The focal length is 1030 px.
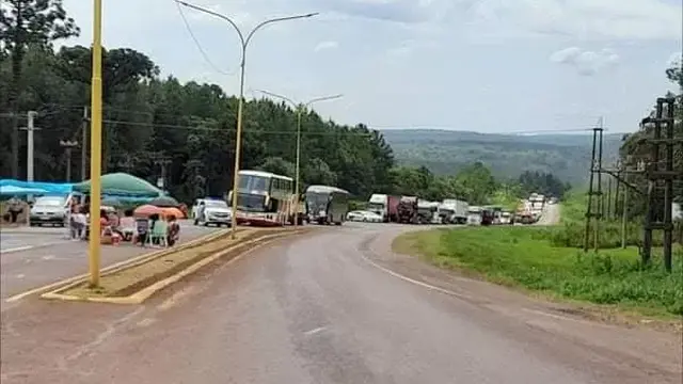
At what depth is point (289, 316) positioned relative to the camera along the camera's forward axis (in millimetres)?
15633

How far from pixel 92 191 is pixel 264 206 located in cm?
4452

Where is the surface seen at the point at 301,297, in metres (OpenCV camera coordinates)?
(-0.74, 1.95, 19.05)

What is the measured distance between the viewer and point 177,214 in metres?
33.3

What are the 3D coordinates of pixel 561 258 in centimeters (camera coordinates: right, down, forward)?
(949, 287, 4425)

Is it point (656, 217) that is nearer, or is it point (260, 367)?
point (260, 367)

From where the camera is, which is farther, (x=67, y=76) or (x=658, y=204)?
(x=658, y=204)

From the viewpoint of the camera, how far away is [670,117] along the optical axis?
1113 inches

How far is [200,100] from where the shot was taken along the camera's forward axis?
172ft

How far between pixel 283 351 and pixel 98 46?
20.4ft

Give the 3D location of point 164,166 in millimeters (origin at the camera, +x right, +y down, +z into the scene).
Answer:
(-6153, -874, 35812)

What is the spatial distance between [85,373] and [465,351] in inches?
190

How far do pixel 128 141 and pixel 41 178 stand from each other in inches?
613

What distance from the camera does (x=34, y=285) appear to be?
17.3 meters

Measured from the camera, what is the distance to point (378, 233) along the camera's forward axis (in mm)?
64062

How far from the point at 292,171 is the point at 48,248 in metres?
60.1

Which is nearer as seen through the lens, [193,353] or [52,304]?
[193,353]

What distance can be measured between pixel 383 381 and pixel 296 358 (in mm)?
1527

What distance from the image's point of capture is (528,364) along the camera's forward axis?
11.8 m

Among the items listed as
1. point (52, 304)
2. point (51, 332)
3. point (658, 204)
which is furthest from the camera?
point (658, 204)

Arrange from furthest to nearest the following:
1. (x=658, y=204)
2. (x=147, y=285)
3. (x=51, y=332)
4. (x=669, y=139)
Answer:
(x=658, y=204) > (x=669, y=139) > (x=147, y=285) > (x=51, y=332)

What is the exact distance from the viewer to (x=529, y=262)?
125 ft

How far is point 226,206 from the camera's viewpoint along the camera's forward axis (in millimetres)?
57688
